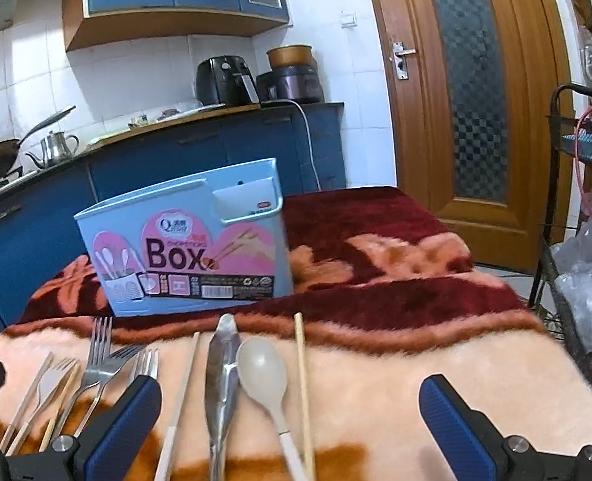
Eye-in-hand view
<question>Depth-wise, which is further back, the knife seen at [220, 393] or the light blue utensil box seen at [191, 250]?
A: the knife
B: the light blue utensil box</question>
<answer>B</answer>
<question>Depth check: which is nearer the camera, the beige spoon seen at [262, 373] or the spot at [158, 111]?
A: the beige spoon seen at [262, 373]
B: the spot at [158, 111]</question>
<answer>A</answer>
<question>Give me the depth of the spot at [187, 67].
A: 134.9 centimetres
B: 92.6 centimetres</question>
<answer>A</answer>
<question>How far does the spot at [319, 126] lie from the point of view of this shot?
A: 233.3 centimetres
B: 141.9 centimetres
C: 86.3 centimetres</question>
<answer>B</answer>
<question>So how far away from us is the spot at [392, 75] in this picture?
A: 178.8 centimetres
B: 123.1 centimetres
C: 259.8 centimetres
D: 84.7 centimetres</question>
<answer>B</answer>
<question>Which of the two, the spot at [422, 84] or the spot at [398, 345], is further from the camera?
A: the spot at [422, 84]
B: the spot at [398, 345]</question>
<answer>A</answer>
<question>Can you tell if the spot at [272, 409] is more than 11 centimetres away from the camera?
A: No
B: Yes</question>
<answer>B</answer>
<question>What's the 3D distance the knife seen at [220, 393] to the beige spoon seen at [262, 373], in centimetres?</question>
<answer>2.9 centimetres</answer>
